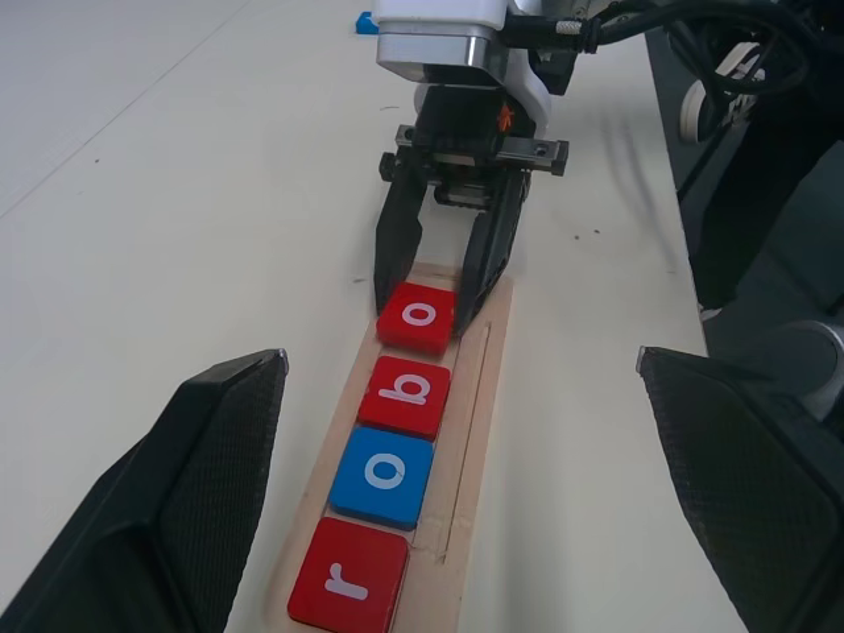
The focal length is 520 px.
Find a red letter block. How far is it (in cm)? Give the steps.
Pixel: (405, 396)
Endpoints: (368, 387), (444, 405)
Apparent span = sqrt((444 - 368)^2 + (405 - 387)^2) = 78 px
Real span: about 3.0 cm
Depth = focal length * real span / apparent span = 520 * 3.0 / 78 = 20.0 cm
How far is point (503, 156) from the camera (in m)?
0.215
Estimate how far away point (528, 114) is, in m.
0.218
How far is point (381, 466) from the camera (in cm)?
18.2
